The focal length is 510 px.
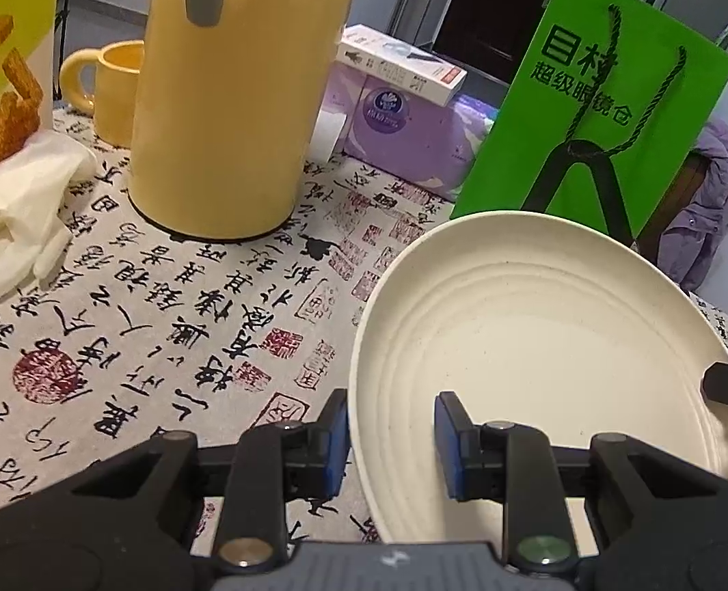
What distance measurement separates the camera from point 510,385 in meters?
0.189

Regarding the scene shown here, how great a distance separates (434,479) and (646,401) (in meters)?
0.110

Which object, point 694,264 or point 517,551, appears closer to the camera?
point 517,551

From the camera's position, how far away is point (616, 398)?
0.645 ft

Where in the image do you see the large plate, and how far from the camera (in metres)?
(543, 362), 0.199 metres

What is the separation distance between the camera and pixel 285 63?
0.296 m

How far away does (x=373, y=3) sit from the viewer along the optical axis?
8.836 ft

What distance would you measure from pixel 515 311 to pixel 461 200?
302mm

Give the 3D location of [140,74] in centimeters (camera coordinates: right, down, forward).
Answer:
(-16.0, -15.3, 31.3)

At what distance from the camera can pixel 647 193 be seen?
0.415 m

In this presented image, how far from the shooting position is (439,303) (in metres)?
0.195

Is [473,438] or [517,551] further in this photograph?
[473,438]

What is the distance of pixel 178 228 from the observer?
0.358m

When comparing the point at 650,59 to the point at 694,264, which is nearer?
the point at 650,59

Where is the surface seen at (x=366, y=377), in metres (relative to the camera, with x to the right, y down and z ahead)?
(0.001, 0.026, 0.160)

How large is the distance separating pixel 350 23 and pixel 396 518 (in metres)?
2.855

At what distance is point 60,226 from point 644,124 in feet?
1.538

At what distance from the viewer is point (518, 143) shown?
1.440 feet
